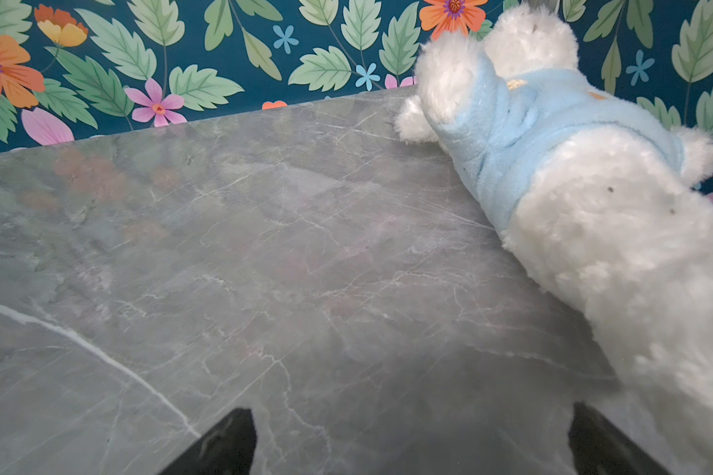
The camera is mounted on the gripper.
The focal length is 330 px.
[request] Distance, please: fingertips to the light blue shirt at <543, 132>.
Options: 5.0 inches | 10.1 inches
[reply] 5.0 inches
